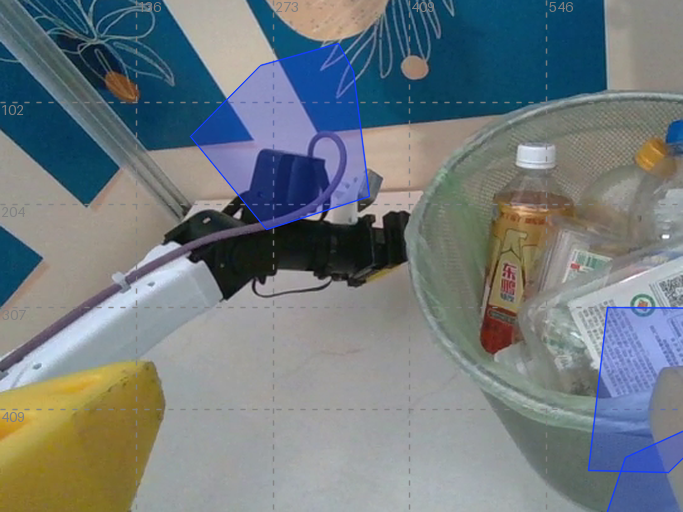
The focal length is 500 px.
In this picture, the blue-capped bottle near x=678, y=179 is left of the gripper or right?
right
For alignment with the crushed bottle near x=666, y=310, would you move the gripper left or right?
right
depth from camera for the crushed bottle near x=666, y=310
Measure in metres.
0.270 meters
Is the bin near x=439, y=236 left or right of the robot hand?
right
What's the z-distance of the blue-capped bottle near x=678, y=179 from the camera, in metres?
0.344 meters
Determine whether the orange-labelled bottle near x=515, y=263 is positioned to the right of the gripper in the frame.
yes
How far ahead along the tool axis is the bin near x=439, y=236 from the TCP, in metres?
0.256 meters
